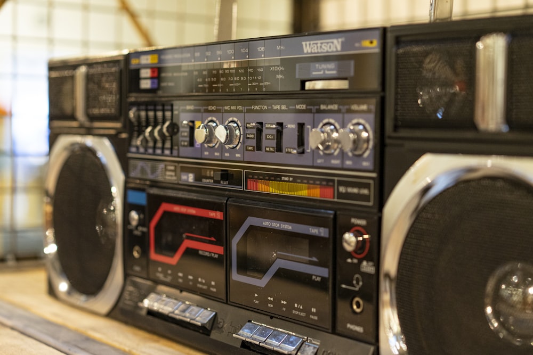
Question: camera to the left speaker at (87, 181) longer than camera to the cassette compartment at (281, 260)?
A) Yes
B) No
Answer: A

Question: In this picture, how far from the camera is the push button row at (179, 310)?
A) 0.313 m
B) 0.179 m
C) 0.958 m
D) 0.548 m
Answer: C

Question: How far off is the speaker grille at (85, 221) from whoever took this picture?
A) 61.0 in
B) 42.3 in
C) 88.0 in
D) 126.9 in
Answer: B

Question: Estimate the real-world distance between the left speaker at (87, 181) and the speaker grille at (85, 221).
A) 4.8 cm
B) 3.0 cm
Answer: A

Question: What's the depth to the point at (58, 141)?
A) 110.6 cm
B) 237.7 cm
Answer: A

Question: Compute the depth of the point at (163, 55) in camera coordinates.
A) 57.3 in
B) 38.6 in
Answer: B

